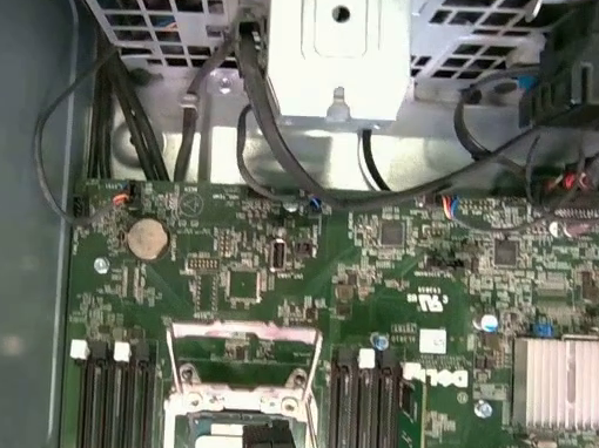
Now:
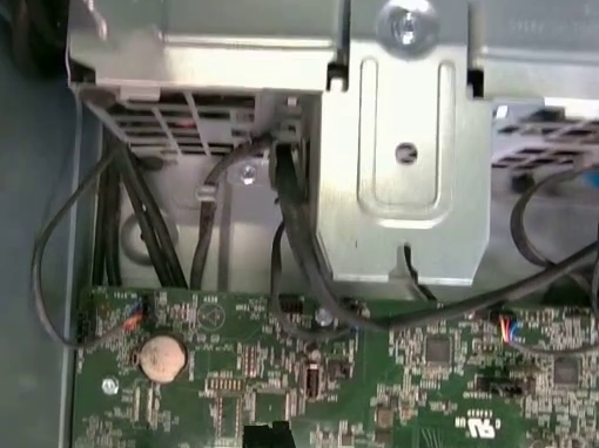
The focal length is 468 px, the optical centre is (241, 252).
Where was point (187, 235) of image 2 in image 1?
[171, 141]
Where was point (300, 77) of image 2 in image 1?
out of view
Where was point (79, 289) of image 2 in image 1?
[75, 180]
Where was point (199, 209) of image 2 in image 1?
[182, 117]
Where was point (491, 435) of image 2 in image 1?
[439, 309]
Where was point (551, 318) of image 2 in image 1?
[492, 206]
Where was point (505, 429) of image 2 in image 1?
[452, 304]
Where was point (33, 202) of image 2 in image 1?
[35, 82]
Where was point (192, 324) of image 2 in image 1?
[174, 211]
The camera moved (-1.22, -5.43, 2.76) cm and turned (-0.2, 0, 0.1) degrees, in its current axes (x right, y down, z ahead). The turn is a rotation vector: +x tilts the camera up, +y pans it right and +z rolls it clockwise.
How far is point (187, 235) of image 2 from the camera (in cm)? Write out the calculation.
In image 1: (171, 141)
Lens distortion: small
With the camera's turn undone = (171, 141) rotated by (0.2, 0, -0.1) degrees = (171, 139)
Disparity in y = 139 - 235 = -96 px
Pixels from centre = 139 - 252 = -113 px
Depth = (focal length * move down - pixels from centre * move ahead) / disparity = (468 * (-5.43) - (-113) * 2.76) / (-96) = (-2541.24 - (-311.88)) / (-96) = -2229.36 / (-96) = 23.2 cm
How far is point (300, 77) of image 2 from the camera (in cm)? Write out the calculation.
In image 1: out of view, so can't triangulate
Depth ~ 13.2 cm
